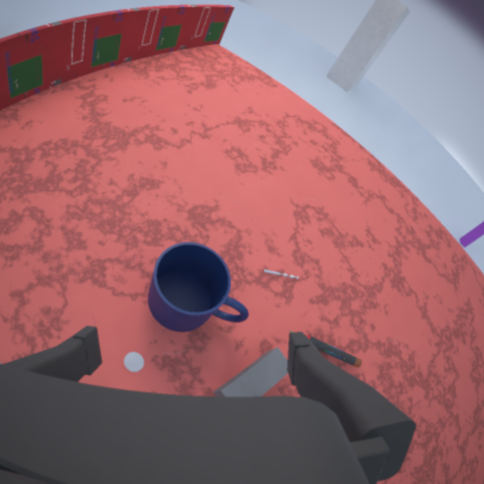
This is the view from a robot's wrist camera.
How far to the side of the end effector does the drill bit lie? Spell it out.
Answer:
Right: eight centimetres.
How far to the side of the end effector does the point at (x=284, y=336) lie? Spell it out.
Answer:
Right: nine centimetres.
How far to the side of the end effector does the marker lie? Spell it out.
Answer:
Right: sixteen centimetres.
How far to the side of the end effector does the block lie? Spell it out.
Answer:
Right: four centimetres.
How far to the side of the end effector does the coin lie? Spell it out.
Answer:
Left: ten centimetres.
